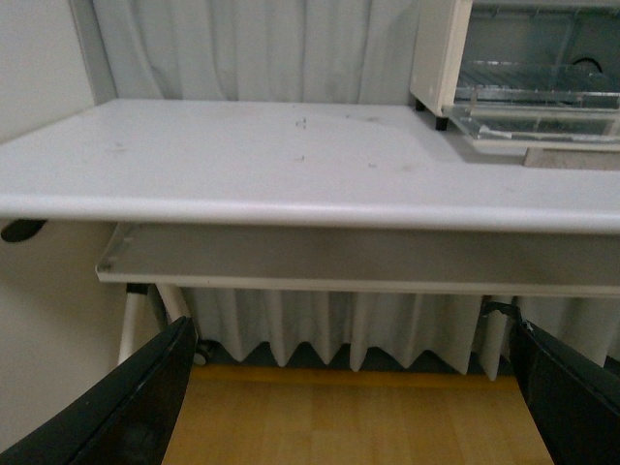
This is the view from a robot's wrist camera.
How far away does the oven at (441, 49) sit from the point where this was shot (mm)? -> 502
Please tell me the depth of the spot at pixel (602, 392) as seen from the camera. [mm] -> 73
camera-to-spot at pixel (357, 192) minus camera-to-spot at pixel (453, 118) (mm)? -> -91
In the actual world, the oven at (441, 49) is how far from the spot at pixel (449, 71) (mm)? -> 40
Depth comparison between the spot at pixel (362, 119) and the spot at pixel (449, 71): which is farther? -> spot at pixel (362, 119)
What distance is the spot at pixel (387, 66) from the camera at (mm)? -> 682
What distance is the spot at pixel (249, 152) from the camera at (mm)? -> 508
